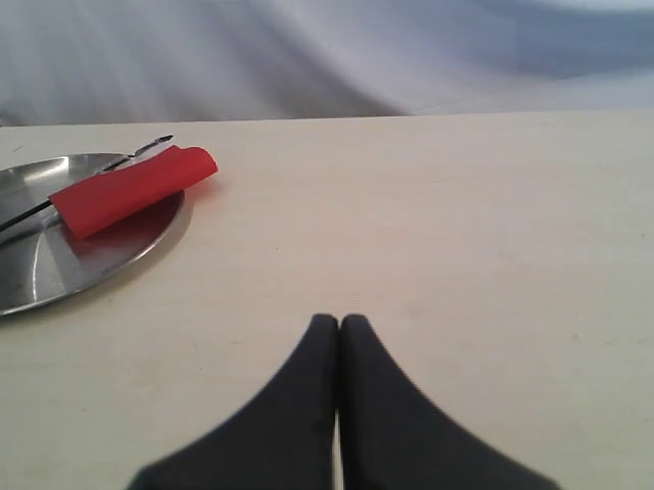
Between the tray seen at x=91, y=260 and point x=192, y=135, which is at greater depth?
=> Point x=192, y=135, by depth.
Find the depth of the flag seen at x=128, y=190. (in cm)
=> Somewhere near 50.5 cm.
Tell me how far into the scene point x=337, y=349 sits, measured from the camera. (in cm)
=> Roughly 9.8 cm.
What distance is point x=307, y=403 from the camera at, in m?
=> The camera is 0.076 m from point x=307, y=403.
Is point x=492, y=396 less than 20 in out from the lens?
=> Yes
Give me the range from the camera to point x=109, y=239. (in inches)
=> About 19.1 in from the camera.
